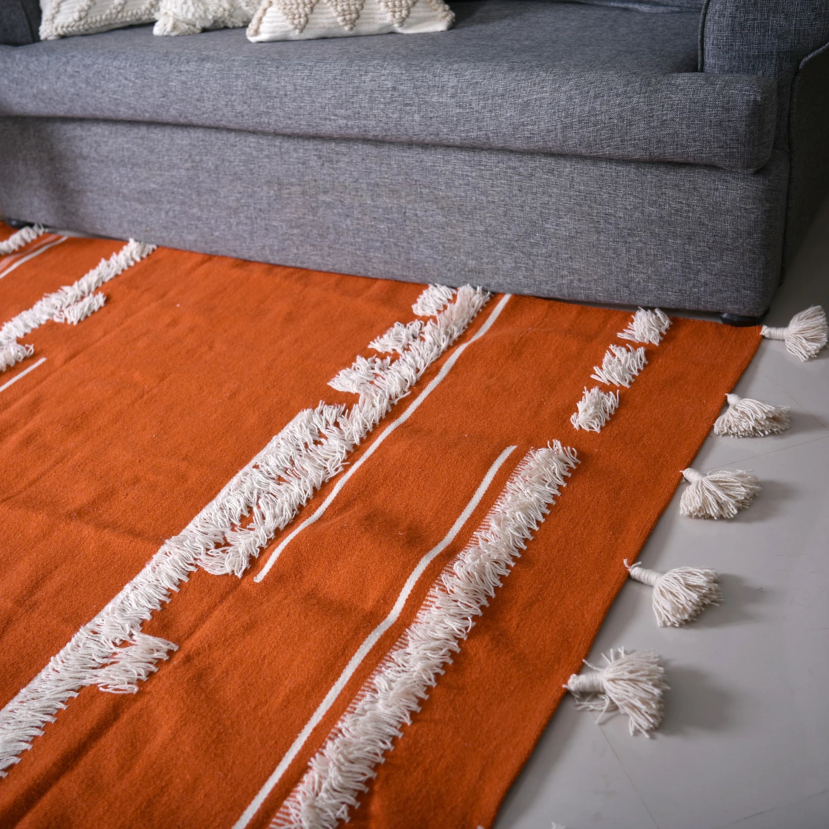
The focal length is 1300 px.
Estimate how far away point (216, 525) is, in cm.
162.3
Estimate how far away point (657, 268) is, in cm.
179.0
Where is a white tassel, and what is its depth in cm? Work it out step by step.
Pixel: (623, 689)
Edge pixels: (568, 680), (661, 694)
Span in the image = sqrt((661 - 568)**2 + (694 - 680)**2) = 94 px
Physical span ~ 10.0 cm
Depth = focal length * physical span / span in the image = 1300 * 10.0 / 94 = 138.3 cm
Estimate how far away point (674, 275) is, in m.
1.786
